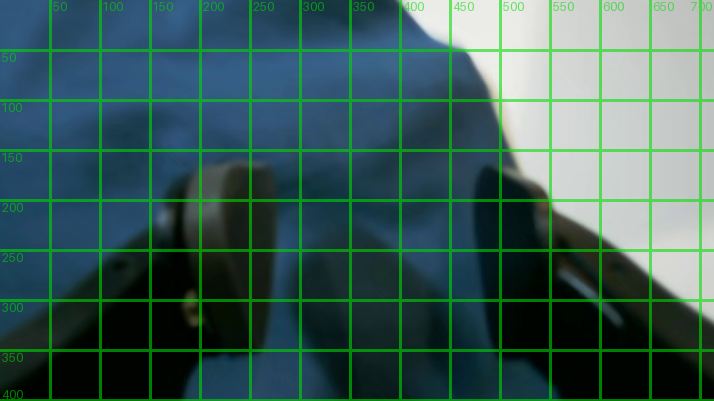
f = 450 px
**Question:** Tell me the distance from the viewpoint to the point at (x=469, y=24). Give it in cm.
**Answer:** about 15.3 centimetres

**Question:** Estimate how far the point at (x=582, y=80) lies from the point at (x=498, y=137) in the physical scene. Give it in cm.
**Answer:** about 3.1 centimetres

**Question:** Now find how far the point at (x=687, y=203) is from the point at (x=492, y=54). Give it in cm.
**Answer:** about 7.4 centimetres

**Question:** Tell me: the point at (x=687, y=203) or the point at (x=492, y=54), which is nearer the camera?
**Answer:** the point at (x=687, y=203)

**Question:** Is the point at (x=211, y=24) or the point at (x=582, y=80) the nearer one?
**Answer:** the point at (x=582, y=80)

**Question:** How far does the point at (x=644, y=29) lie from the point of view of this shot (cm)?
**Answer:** about 14.2 centimetres

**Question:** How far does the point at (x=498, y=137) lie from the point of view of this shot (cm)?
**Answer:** about 14.3 centimetres

